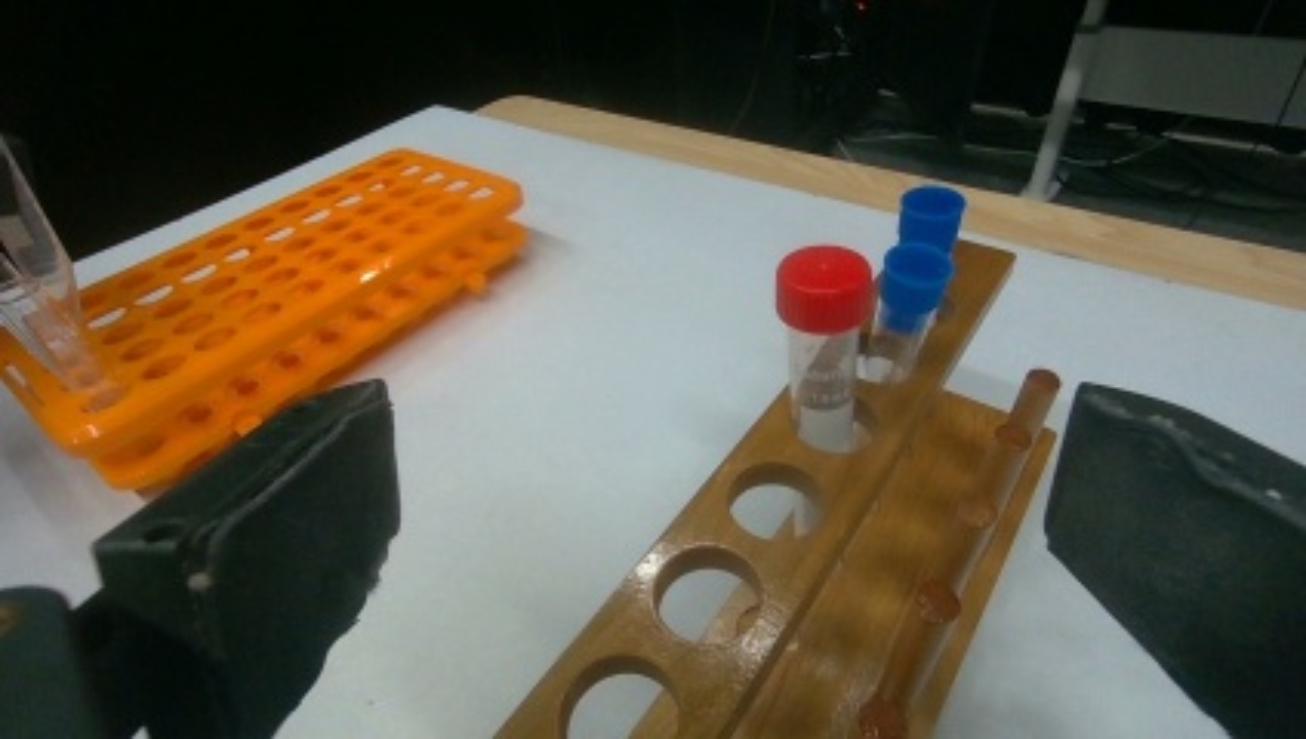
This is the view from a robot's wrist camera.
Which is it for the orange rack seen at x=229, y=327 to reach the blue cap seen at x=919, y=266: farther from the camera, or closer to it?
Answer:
closer
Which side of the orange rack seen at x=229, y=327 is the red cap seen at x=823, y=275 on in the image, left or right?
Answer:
right
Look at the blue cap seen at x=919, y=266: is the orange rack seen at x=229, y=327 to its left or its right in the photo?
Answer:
left
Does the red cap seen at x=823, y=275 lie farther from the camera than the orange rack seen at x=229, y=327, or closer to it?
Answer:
closer
